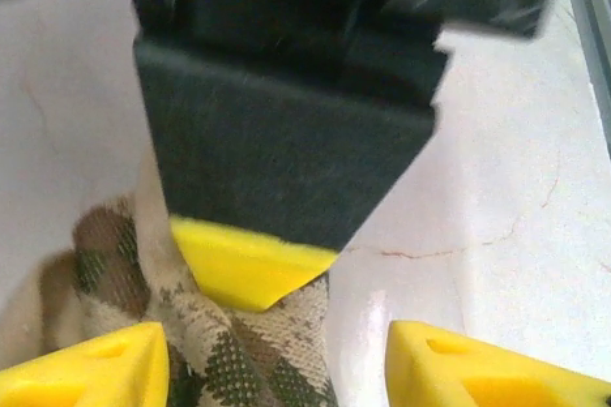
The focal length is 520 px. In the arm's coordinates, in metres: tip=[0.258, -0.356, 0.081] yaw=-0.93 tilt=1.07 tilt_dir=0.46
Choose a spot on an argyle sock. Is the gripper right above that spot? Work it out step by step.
Argyle sock: pixel (242, 368)
Going straight down, the gripper lands at: (252, 369)
Gap right in the image: about -0.001 m
Gap up in the image: about 0.000 m
Image right, in the arm's axes = (cos(yaw), sin(yaw)) = (cos(-0.93), sin(-0.93)) = (0.598, -0.802)
Image up, in the arm's axes = (-sin(yaw), cos(yaw)) = (0.802, 0.598)
Move = gap right * image right + gap up * image up = -0.001 * (0.598, -0.802) + 0.000 * (0.802, 0.598) = (-0.001, 0.001) m
New position = tip + move = (0.258, -0.356) + (-0.001, 0.001) = (0.257, -0.355) m
Distance to move = sqrt((-0.001)^2 + 0.001^2) = 0.001 m
Lined up (within 0.02 m)? 0.001 < 0.02, so yes
